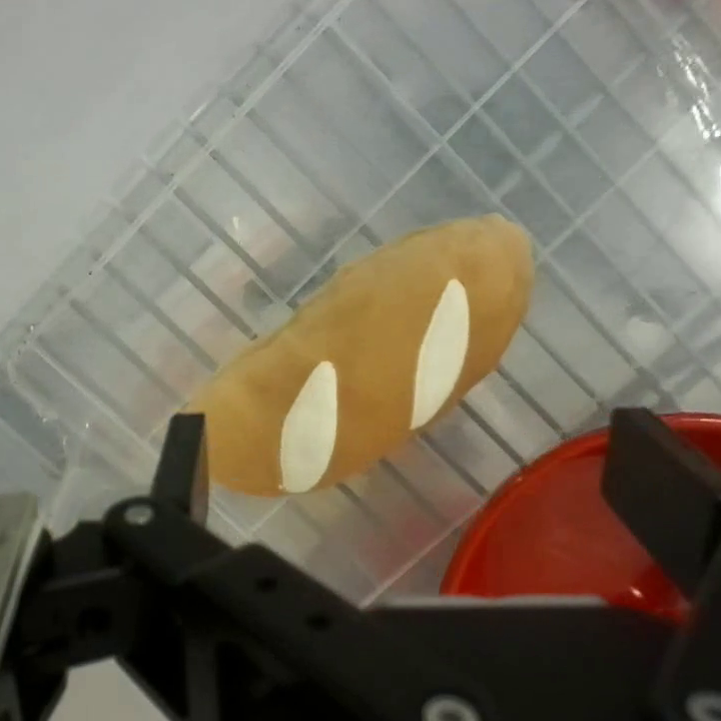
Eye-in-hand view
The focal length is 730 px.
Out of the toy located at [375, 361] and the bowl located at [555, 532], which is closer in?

The toy.

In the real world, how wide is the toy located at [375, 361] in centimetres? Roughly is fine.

Roughly 6 centimeters.

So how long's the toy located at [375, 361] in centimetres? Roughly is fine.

Roughly 14 centimeters.

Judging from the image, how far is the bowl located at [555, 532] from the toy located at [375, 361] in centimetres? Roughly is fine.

Roughly 12 centimeters.

